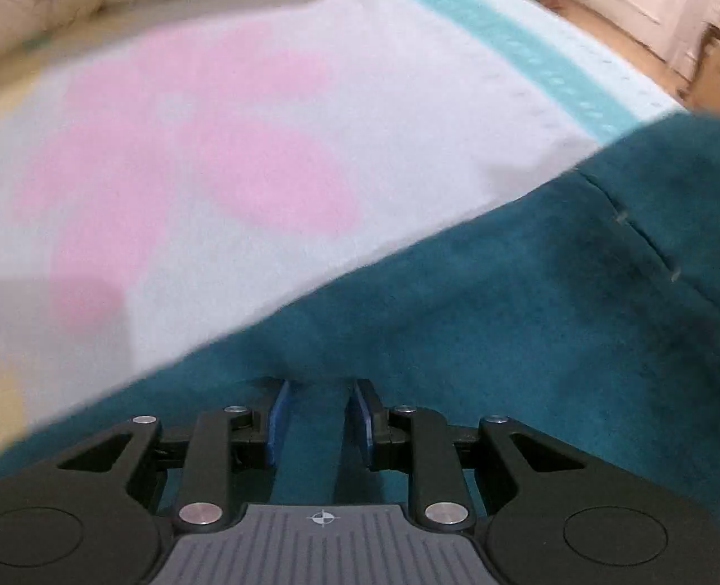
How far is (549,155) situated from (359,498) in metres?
0.197

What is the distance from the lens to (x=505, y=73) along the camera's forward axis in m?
0.257

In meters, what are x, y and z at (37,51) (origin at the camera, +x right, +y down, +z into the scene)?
(-0.293, -0.230, 0.252)

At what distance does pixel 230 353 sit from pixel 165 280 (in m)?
0.039

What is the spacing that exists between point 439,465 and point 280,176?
5.50 inches

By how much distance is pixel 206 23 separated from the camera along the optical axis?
266mm

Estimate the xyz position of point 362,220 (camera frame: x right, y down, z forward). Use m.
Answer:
(0.001, -0.029, 0.166)

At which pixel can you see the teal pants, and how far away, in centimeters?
[521, 326], 15.6 centimeters

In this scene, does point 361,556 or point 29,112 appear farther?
point 29,112

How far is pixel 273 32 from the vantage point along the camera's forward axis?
0.258 metres

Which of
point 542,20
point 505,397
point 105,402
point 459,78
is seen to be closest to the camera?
point 105,402

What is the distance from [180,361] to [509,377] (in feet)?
0.385

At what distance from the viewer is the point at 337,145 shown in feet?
0.624

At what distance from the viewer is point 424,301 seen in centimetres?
15.2

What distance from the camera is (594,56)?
326 mm

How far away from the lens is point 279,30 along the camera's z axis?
261 millimetres

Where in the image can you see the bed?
(225, 108)

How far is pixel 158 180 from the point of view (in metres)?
0.169

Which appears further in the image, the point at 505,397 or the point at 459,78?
the point at 459,78
